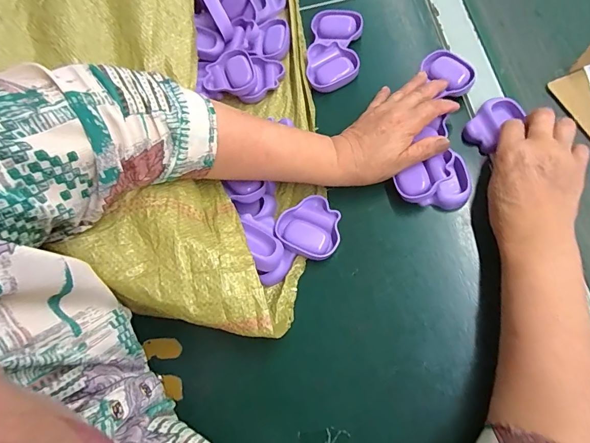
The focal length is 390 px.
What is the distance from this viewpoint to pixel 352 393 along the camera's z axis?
1.130 ft

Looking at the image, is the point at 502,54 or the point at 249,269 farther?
the point at 502,54

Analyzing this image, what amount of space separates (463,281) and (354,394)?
144 millimetres

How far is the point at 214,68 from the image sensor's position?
1.566 ft

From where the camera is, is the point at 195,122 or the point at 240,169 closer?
the point at 195,122

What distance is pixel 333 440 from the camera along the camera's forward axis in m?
0.330

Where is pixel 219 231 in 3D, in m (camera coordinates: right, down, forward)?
(-0.067, 0.009, 0.353)

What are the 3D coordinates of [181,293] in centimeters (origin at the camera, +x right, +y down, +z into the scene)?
(-9.3, 5.9, 32.3)

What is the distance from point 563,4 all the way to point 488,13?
91 millimetres

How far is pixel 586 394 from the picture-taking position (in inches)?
9.62

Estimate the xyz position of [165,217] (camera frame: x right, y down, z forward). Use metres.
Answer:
(-0.111, -0.003, 0.339)

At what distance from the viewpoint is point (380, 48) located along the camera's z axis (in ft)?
1.547

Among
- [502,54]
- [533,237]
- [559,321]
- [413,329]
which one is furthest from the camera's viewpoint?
[502,54]

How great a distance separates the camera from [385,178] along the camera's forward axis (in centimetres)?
38.5

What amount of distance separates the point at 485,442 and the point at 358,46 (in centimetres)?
44.0

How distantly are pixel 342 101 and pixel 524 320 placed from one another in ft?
0.986

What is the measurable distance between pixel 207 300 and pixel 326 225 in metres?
0.139

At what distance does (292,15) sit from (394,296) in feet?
1.228

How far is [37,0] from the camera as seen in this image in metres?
0.400

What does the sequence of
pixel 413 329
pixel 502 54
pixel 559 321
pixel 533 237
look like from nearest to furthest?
pixel 559 321 → pixel 533 237 → pixel 413 329 → pixel 502 54

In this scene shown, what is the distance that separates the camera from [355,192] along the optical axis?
41.5cm

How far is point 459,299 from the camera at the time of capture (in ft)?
1.151

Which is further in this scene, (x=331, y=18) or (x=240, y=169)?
(x=331, y=18)
